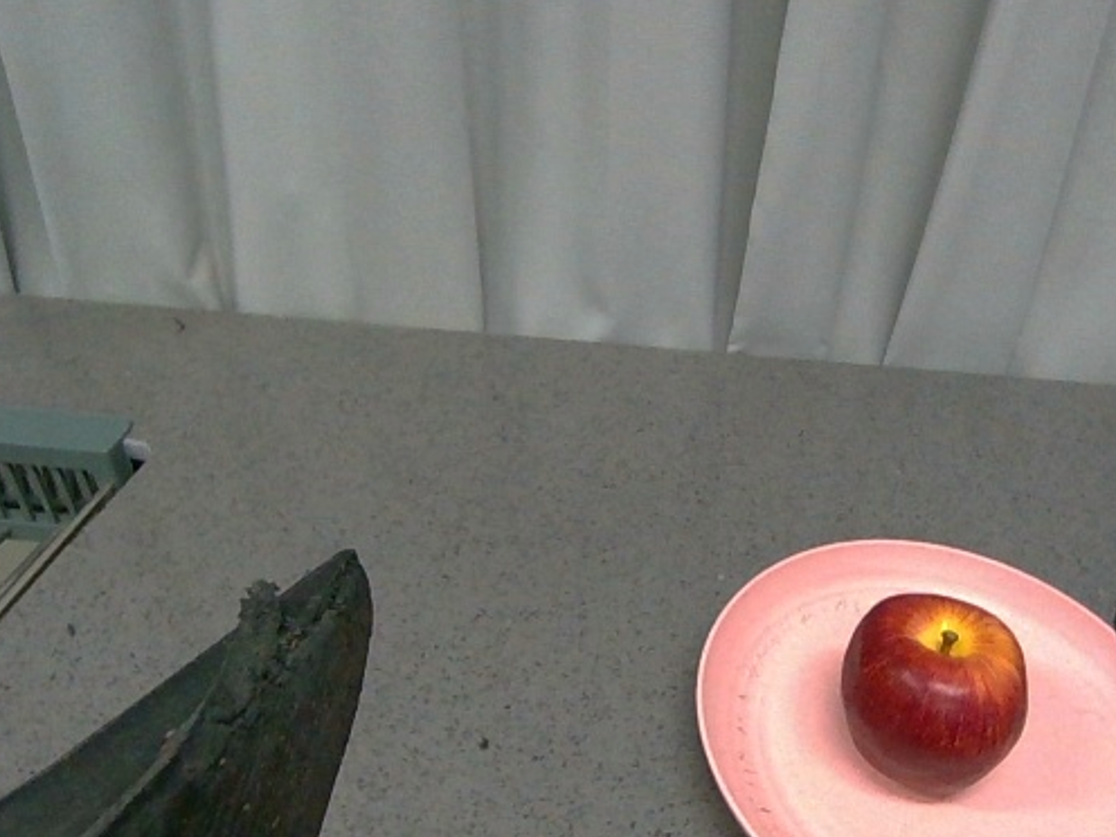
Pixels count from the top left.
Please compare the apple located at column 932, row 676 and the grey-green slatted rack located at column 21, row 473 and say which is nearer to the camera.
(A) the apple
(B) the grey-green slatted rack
A
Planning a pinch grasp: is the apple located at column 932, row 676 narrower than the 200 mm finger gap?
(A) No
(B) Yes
B
